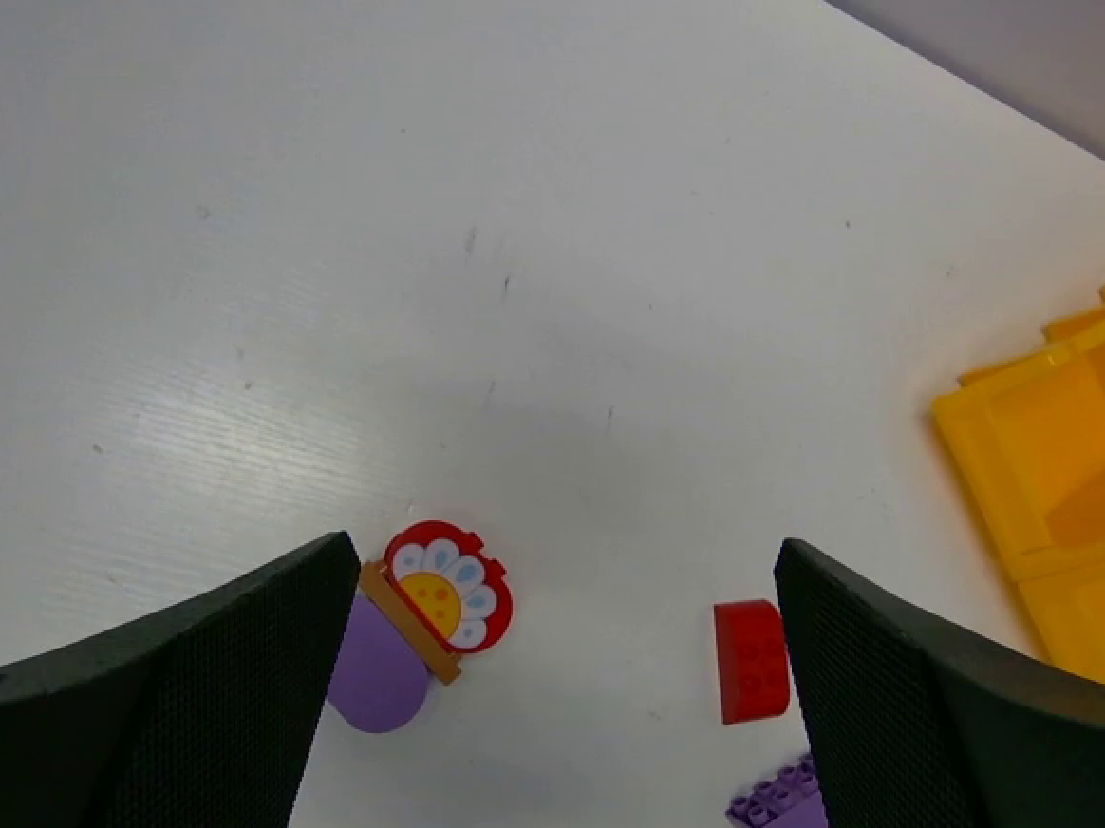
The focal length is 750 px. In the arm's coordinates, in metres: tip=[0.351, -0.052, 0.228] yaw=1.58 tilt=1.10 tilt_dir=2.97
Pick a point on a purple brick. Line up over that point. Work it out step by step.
Purple brick: at (781, 815)
Spot straight below the gripper: (433, 574)
Gap right in the picture ≈ 0.176 m
Gap up in the picture ≈ -0.114 m
Picture right, in the arm's axes = (cos(yaw), sin(yaw)) = (cos(1.58), sin(1.58)) = (-0.009, 1.000)
Picture up, in the arm's axes = (-sin(yaw), cos(yaw)) = (-1.000, -0.009)
Move = gap right × picture right + gap up × picture up = 0.176 × (-0.009, 1.000) + (-0.114) × (-1.000, -0.009) = (0.112, 0.177) m
Target = tip + move = (0.351, -0.052) + (0.112, 0.177) = (0.463, 0.125) m
Distance to move = √(0.112² + 0.177²) = 0.209 m
Lined up to begin with (within 0.02 m)? 0.209 ≥ 0.02, so no
